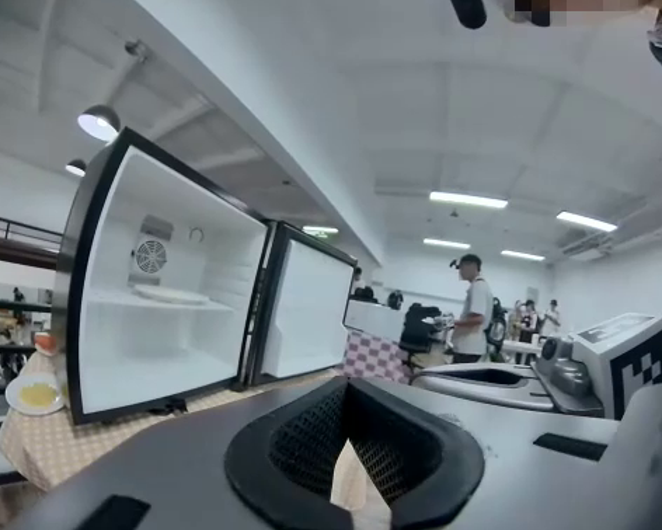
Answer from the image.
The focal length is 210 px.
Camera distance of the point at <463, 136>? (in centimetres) Looks like 255.3 centimetres.
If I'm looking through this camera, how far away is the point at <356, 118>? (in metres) I'd say 2.810 metres.
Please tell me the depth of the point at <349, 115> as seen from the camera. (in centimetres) 258.9 centimetres or so.
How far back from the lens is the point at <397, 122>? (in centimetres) About 270.4 centimetres.
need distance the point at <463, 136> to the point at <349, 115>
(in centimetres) Around 169.1 centimetres.
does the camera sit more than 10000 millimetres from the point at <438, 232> No.
